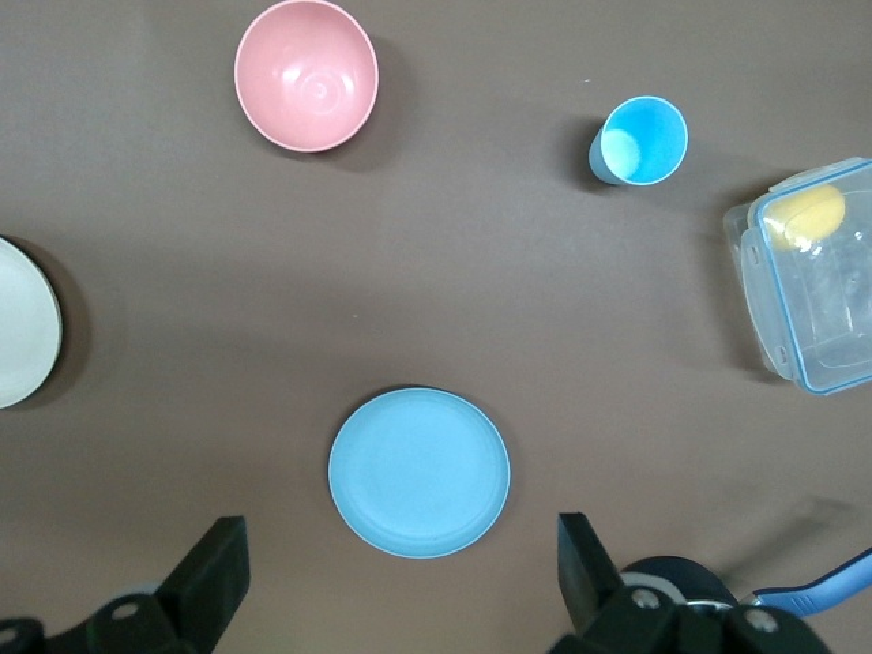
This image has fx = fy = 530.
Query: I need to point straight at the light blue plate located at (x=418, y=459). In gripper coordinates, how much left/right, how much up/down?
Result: left: 0.8 centimetres, then down: 13.9 centimetres
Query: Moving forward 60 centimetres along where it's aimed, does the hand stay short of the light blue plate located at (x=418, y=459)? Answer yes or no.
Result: no
